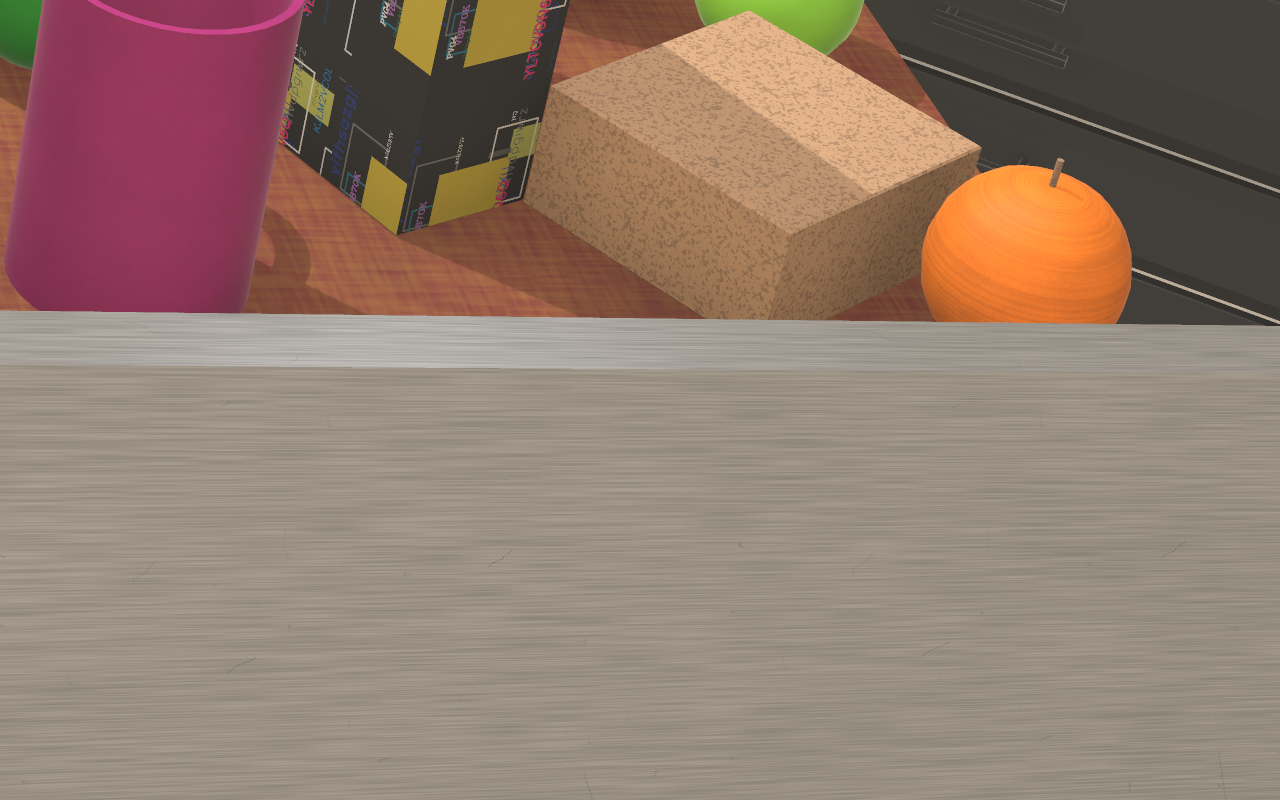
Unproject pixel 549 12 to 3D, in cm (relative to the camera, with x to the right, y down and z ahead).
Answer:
(-3.1, -13.1, 129.6)

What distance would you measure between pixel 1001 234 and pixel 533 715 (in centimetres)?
43.5

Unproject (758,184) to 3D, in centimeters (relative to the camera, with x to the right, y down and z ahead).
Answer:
(4.0, -7.2, 129.0)

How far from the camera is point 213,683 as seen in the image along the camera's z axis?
0.858 metres

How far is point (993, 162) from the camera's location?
3.001 metres

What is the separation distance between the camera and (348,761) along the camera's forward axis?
884 mm

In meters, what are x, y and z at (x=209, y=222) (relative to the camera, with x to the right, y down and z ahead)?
(-0.135, -0.056, 1.202)

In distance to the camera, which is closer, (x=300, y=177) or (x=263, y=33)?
(x=263, y=33)

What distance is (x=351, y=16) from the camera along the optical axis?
4.245 feet

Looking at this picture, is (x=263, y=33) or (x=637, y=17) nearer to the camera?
(x=263, y=33)

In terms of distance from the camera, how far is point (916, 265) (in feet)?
4.446

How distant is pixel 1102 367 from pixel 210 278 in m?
0.412

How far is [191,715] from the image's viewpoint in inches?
33.92

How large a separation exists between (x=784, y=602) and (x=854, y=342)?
0.067 m

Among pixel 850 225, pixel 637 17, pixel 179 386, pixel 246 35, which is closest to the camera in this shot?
pixel 179 386

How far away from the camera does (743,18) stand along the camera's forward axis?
1.388 metres

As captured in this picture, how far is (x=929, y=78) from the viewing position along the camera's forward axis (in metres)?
2.985

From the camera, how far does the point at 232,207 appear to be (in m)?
1.205

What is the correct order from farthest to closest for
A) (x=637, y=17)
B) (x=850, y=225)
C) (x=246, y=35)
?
(x=637, y=17) → (x=850, y=225) → (x=246, y=35)

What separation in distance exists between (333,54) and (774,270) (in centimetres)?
16.9

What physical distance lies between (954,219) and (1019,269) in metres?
0.031

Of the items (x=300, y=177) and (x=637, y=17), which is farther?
(x=637, y=17)

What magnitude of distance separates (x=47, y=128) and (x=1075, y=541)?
1.370 ft
